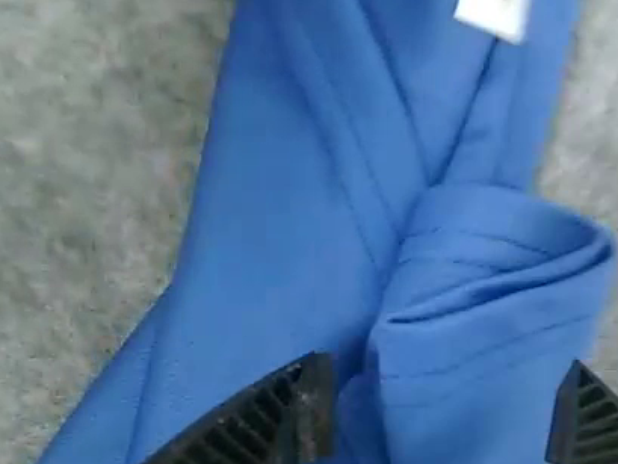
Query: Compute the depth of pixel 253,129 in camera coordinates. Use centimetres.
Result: Looks like 14.6 cm.
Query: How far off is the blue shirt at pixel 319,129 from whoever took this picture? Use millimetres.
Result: 146 mm from the camera.
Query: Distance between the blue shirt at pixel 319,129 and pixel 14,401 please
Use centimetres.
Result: I get 9.9 cm.
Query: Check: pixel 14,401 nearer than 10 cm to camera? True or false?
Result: False
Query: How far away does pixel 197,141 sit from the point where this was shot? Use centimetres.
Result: The depth is 16.0 cm.
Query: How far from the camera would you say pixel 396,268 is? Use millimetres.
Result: Close to 151 mm.
